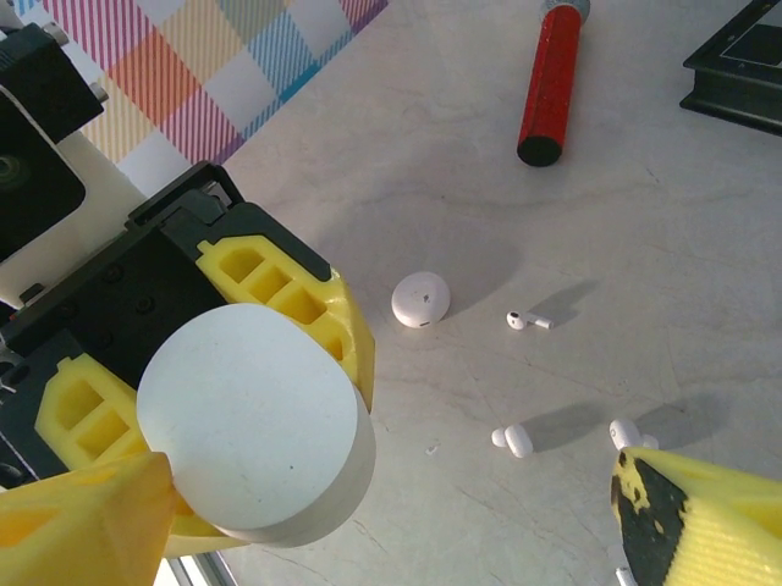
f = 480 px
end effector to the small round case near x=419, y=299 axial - 28 centimeters
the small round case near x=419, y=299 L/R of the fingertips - right
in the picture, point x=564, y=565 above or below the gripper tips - below
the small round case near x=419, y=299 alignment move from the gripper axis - right by 2 centimeters; down by 10 centimeters
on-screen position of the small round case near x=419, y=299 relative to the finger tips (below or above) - above
